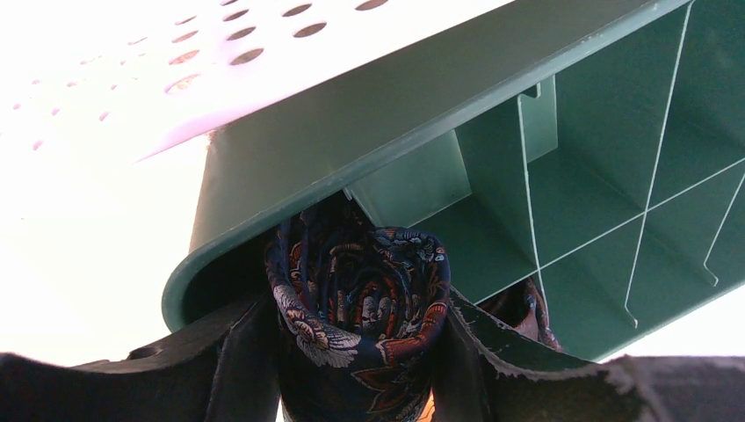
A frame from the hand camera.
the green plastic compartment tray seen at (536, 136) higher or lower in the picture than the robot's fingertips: higher
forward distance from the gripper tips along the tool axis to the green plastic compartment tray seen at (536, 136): 3.7 inches
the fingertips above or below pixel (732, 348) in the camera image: above
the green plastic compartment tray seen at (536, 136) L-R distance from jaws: right 3.8 inches
